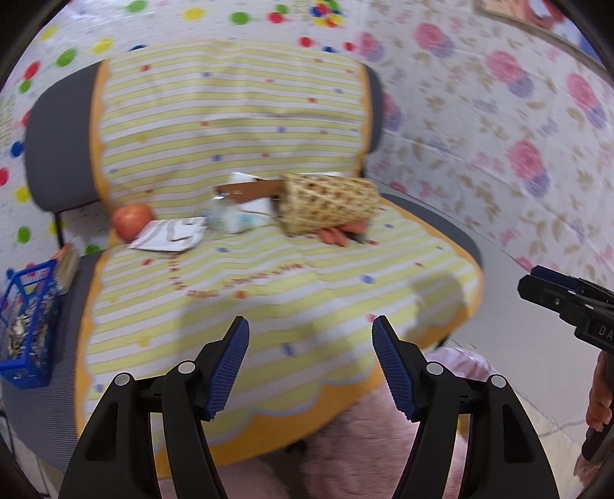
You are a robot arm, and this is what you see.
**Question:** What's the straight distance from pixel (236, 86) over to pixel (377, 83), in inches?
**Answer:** 14.1 in

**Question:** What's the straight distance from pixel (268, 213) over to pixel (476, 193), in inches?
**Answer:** 23.0 in

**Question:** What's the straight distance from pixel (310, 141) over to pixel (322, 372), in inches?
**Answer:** 16.9 in

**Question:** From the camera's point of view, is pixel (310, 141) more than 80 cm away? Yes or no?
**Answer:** No

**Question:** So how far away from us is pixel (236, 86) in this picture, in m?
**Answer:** 0.313 m

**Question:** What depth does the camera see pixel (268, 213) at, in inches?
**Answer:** 13.0 in

